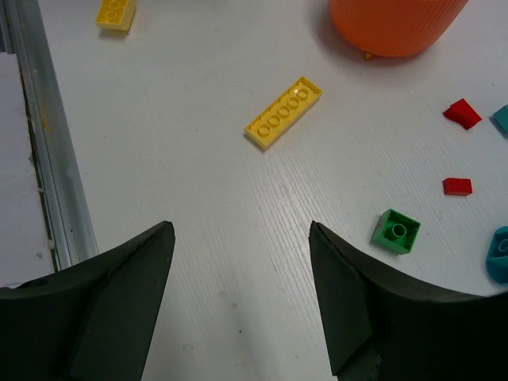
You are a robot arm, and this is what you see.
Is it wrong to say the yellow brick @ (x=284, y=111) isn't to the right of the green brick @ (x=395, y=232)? No.
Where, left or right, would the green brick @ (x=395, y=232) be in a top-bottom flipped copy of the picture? Right.
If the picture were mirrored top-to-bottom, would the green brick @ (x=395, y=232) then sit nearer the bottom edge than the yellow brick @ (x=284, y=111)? No.
